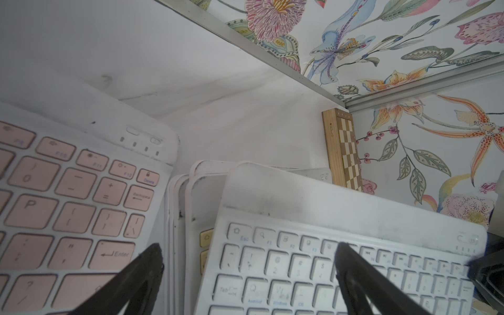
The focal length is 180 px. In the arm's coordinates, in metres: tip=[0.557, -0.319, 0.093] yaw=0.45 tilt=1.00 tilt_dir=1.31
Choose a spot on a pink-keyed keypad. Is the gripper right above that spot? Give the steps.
Pink-keyed keypad: pixel (68, 196)
Going straight down, the gripper lands at: (225, 246)
Error right in the image ~ -0.073 m
Error up in the image ~ 0.029 m
Image right, in the arm's axes = (cos(yaw), sin(yaw)) = (cos(0.45), sin(0.45)) = (0.900, 0.435)
Image up, in the arm's axes = (-sin(yaw), cos(yaw)) = (-0.435, 0.900)
Move = error right * image right + error up * image up = -0.073 * (0.900, 0.435) + 0.029 * (-0.435, 0.900) = (-0.078, -0.006) m
Target = tip + move = (0.557, -0.319) + (-0.078, -0.006) = (0.479, -0.325) m
Length of the move = sqrt((-0.078)**2 + (-0.006)**2) = 0.078 m
Lined up (within 0.02 m)? 0.078 >= 0.02, so no
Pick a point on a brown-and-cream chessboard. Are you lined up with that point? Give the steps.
Brown-and-cream chessboard: pixel (343, 147)
Going straight down, the gripper lands at: (225, 246)
Error right in the image ~ 0.327 m
Error up in the image ~ 0.124 m
Image right, in the arm's axes = (cos(yaw), sin(yaw)) = (cos(0.45), sin(0.45)) = (0.900, 0.435)
Image up, in the arm's axes = (-sin(yaw), cos(yaw)) = (-0.435, 0.900)
Move = error right * image right + error up * image up = 0.327 * (0.900, 0.435) + 0.124 * (-0.435, 0.900) = (0.240, 0.254) m
Target = tip + move = (0.557, -0.319) + (0.240, 0.254) = (0.797, -0.065) m
Length of the move = sqrt(0.240**2 + 0.254**2) = 0.349 m
Lined up (within 0.02 m)? 0.349 >= 0.02, so no
